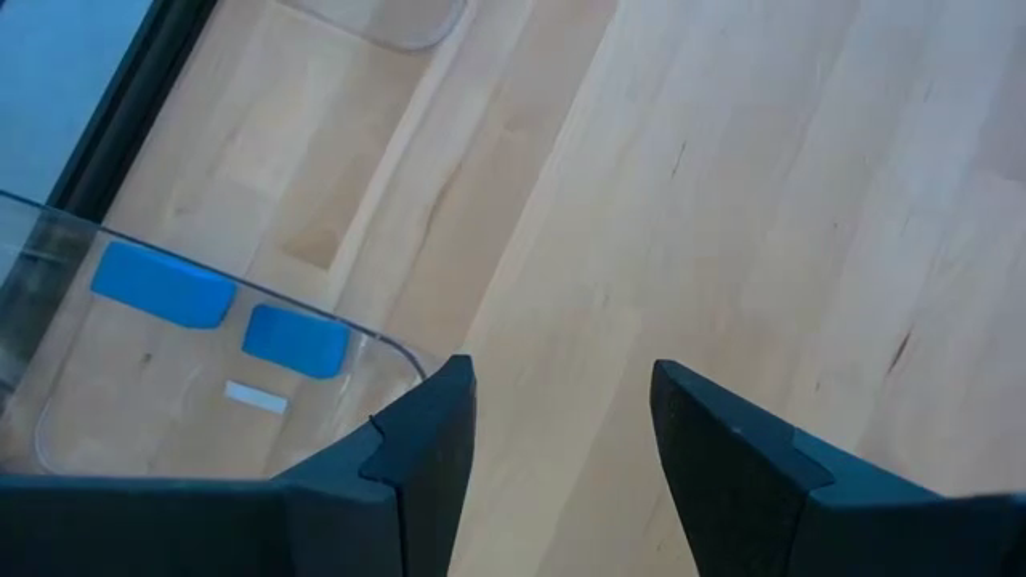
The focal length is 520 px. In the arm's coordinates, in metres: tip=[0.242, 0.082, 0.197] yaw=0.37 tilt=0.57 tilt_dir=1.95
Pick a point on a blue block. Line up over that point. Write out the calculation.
Blue block: at (148, 279)
Spot straight below the gripper: (538, 401)
Error right in the image ≈ -0.223 m
Error up in the image ≈ 0.067 m
Image right, in the arm's axes = (cos(yaw), sin(yaw)) = (cos(0.37), sin(0.37)) = (0.932, 0.362)
Image up, in the arm's axes = (-sin(yaw), cos(yaw)) = (-0.362, 0.932)
Move = error right × image right + error up × image up = -0.223 × (0.932, 0.362) + 0.067 × (-0.362, 0.932) = (-0.232, -0.018) m
New position = tip + move = (0.242, 0.082) + (-0.232, -0.018) = (0.010, 0.064) m
Length of the move = √((-0.232)² + (-0.018)²) = 0.233 m
Lined up to begin with (within 0.02 m)? 0.233 ≥ 0.02, so no
